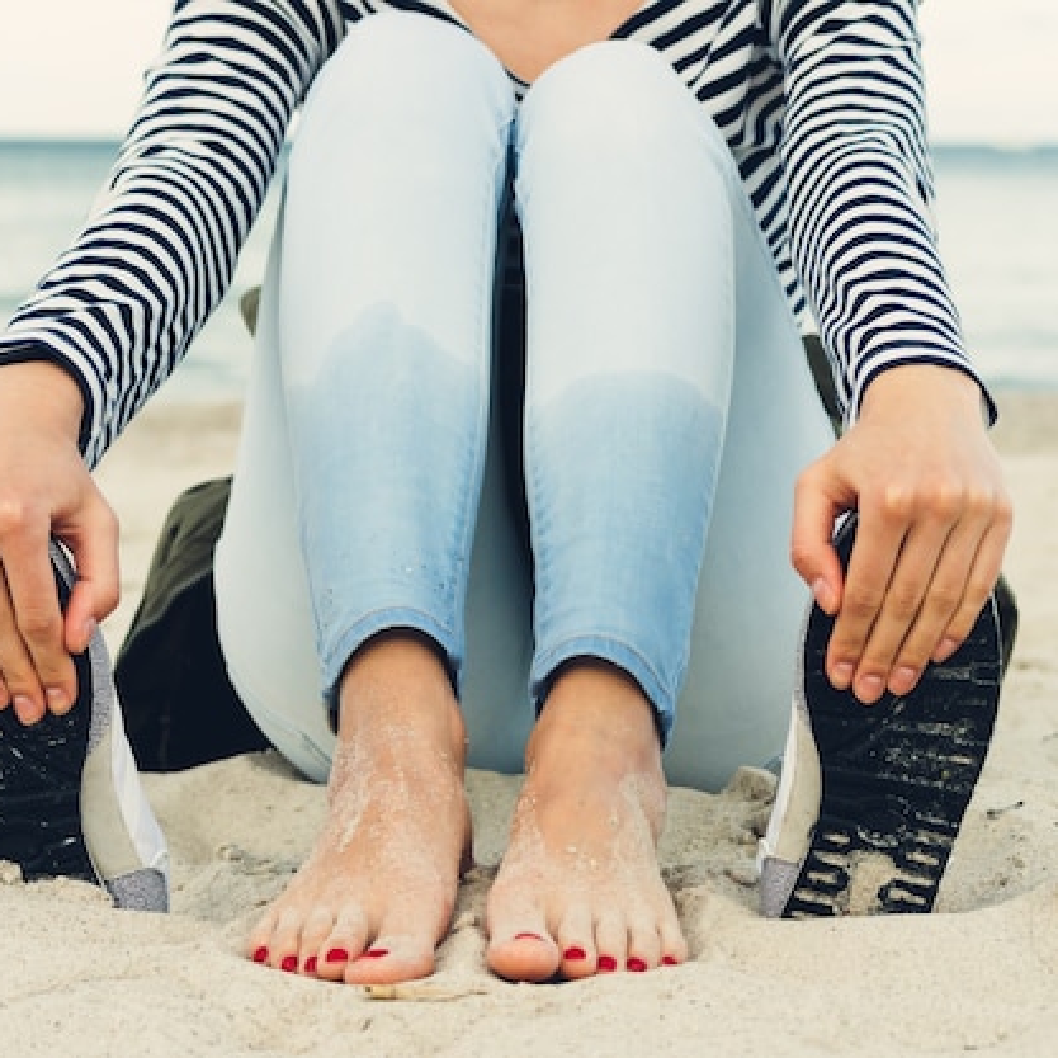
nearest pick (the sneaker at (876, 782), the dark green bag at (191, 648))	sneaker
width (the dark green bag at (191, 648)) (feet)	1
